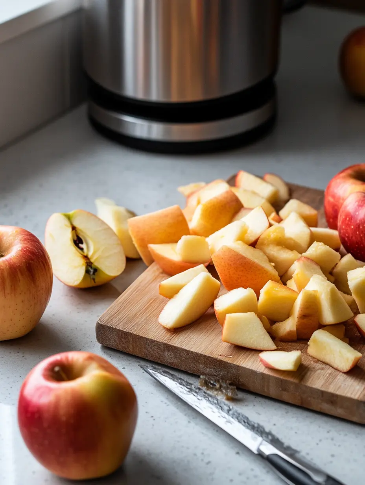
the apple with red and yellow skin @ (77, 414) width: 7.7 cm.
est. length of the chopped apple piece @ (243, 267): 5.3 cm.
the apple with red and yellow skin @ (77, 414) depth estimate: 57.6 cm.
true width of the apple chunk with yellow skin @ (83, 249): 6.8 cm.
